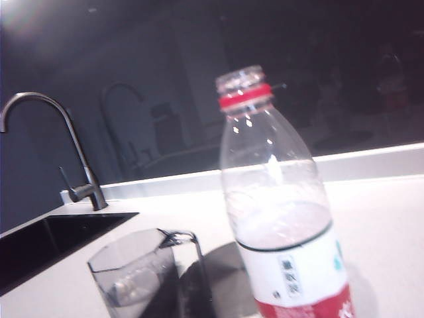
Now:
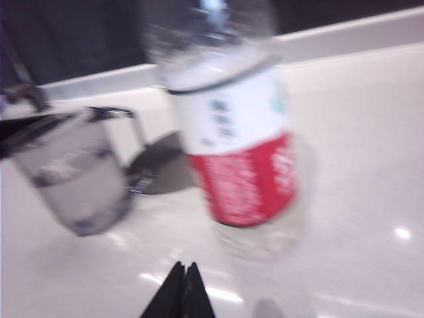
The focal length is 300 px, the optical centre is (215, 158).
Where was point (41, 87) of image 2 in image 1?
[102, 186]
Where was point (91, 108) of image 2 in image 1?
[160, 232]
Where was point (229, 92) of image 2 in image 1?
[296, 255]
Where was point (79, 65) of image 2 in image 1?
[138, 170]
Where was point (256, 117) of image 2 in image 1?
[319, 276]
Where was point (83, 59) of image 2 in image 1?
[143, 166]
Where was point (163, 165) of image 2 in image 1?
[215, 283]
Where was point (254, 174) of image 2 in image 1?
out of view
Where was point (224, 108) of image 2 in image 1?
[291, 268]
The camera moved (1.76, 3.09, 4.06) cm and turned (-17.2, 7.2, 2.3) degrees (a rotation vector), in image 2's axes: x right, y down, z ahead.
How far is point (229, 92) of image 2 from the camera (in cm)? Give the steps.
Same point in image 1: (296, 255)
Lens distortion: small
Without the rotation = (296, 255) rotated by (17.2, -7.2, -2.3) degrees = (255, 158)
Disparity in y = 158 - 92 = 66 px
Pixels from centre = 158 - 158 = 0 px
Depth = (focal length * move down - pixels from centre * move ahead) / disparity = (300 * 3.09 - 0 * 4.06) / 66 = (927 - 0) / 66 = 927 / 66 = 14.0 cm
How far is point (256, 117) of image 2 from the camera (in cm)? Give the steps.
Same point in image 1: (319, 276)
Lens distortion: small
Without the rotation = (319, 276) rotated by (17.2, -7.2, -2.3) degrees = (275, 175)
Disparity in y = 175 - 117 = 58 px
Pixels from centre = 175 - 158 = 17 px
Depth = (focal length * move down - pixels from centre * move ahead) / disparity = (300 * 3.09 - 17 * 4.06) / 58 = (927 - 69.02) / 58 = 857.98 / 58 = 14.8 cm
